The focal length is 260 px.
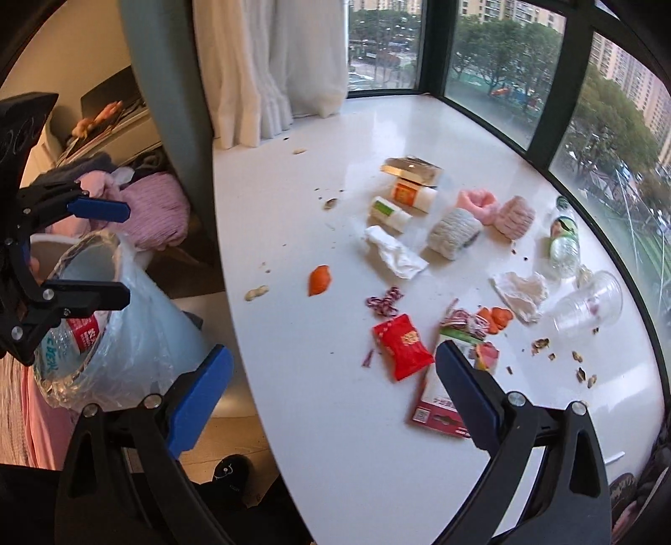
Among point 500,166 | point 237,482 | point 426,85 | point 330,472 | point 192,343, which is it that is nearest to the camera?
point 330,472

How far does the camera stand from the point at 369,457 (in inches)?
8.61

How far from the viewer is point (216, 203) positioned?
0.43 meters

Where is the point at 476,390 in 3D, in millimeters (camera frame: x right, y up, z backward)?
(50, -40, -74)

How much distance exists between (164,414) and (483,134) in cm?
86.2

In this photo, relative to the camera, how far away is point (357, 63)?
61.6 cm

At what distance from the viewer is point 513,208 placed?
326 millimetres

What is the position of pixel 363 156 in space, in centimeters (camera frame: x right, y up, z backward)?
(6.4, 25.1, -49.0)

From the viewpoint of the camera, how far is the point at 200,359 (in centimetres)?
41.9

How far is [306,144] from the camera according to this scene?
0.52 meters

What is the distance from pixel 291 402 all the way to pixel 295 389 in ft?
0.05

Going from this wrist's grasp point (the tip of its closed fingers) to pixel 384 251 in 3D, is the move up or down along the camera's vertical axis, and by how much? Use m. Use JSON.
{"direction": "up", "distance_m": 0.071}

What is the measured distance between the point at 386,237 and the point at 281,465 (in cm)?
30.9

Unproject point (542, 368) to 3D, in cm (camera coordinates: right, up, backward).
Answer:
(29.0, -12.5, -25.0)

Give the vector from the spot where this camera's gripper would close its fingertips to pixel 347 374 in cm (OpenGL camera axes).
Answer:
(1.5, -7.0, -14.0)

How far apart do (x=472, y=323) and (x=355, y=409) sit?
0.17 m

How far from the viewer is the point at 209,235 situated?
0.79 metres

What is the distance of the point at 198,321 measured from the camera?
50.2 cm

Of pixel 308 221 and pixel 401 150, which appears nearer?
pixel 308 221

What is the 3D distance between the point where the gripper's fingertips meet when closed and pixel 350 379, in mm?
157

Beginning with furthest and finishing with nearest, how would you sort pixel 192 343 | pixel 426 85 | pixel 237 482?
pixel 426 85, pixel 237 482, pixel 192 343

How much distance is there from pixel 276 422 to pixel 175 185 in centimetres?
65.4

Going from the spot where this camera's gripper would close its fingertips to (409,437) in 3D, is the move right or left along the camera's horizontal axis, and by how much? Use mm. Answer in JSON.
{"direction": "right", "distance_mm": 81}

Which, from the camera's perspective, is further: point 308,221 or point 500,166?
point 500,166

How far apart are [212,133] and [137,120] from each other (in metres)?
0.30

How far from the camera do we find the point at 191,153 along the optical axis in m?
0.56

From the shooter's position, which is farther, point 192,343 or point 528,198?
point 528,198
